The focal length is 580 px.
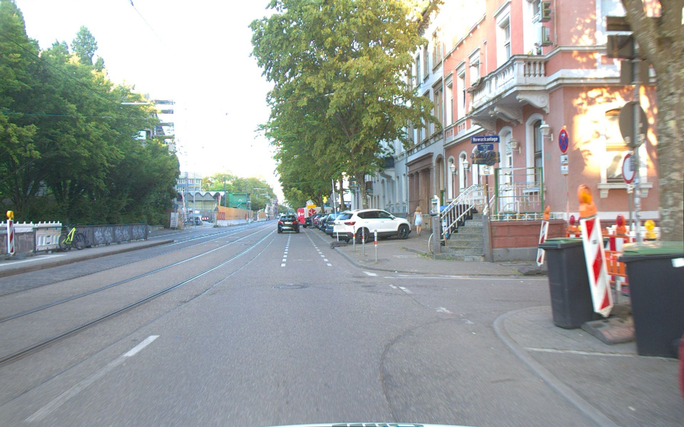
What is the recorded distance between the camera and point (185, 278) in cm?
1383

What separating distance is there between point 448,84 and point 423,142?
20.7 feet

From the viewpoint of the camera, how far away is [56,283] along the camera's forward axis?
44.3 ft

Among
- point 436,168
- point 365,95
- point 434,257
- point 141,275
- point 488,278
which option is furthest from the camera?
point 436,168

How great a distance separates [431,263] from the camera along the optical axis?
1603 cm

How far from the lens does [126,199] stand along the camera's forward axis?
5131 cm

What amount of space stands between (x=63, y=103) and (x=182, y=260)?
20.8 metres

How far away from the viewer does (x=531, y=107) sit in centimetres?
1869

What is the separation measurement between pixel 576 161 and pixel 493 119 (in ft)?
19.1

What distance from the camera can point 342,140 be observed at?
100ft

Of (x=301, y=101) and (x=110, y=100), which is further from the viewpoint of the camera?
(x=110, y=100)

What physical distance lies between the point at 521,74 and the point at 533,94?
2.24 ft

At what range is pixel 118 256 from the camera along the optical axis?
22443 mm

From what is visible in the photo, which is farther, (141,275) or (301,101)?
(301,101)

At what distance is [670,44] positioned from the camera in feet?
21.4

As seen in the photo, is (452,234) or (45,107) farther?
(45,107)

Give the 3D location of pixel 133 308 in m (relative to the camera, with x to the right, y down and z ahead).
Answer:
(-3.49, 1.53, 9.38)

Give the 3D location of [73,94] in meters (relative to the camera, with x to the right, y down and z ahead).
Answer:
(-18.00, -7.27, 37.76)

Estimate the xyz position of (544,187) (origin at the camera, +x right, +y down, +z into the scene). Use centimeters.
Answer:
(607, -67, 1769)

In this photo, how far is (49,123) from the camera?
3640 centimetres

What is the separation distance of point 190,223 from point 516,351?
7465 centimetres

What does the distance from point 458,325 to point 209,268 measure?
1018 cm

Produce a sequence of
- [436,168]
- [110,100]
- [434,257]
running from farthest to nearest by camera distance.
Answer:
[110,100], [436,168], [434,257]
